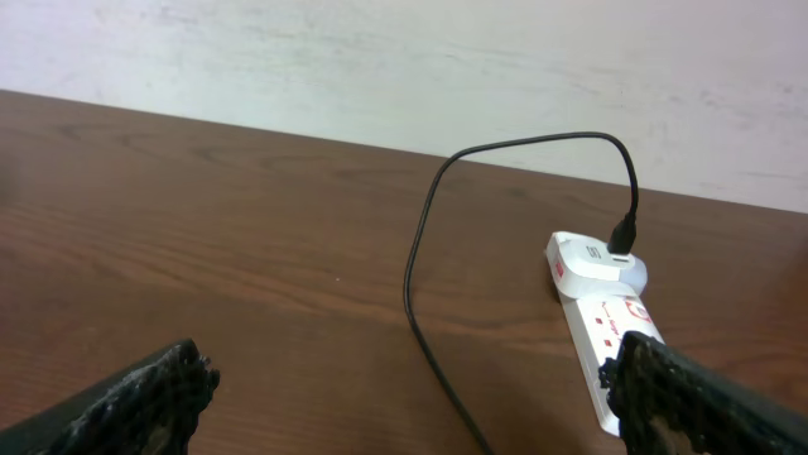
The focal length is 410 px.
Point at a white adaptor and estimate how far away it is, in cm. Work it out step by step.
Location: (599, 277)
Edge pixels: (573, 338), (647, 314)
Size in pixels = √((647 − 573)² + (338 − 314)²) = 78 px
Actual size ≈ 6.3 cm
Distance = focal length × actual size / size in pixels = 410 × 6.3 / 78 = 33.1 cm
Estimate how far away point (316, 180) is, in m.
0.513
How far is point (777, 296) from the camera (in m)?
0.419
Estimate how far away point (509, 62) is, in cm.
53.7
